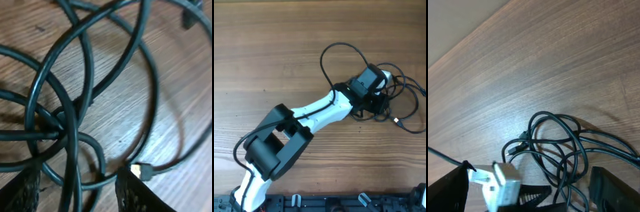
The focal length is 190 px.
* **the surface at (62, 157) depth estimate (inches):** 5
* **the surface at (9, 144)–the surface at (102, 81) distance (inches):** 3
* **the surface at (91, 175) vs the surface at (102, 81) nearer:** surface at (102, 81)
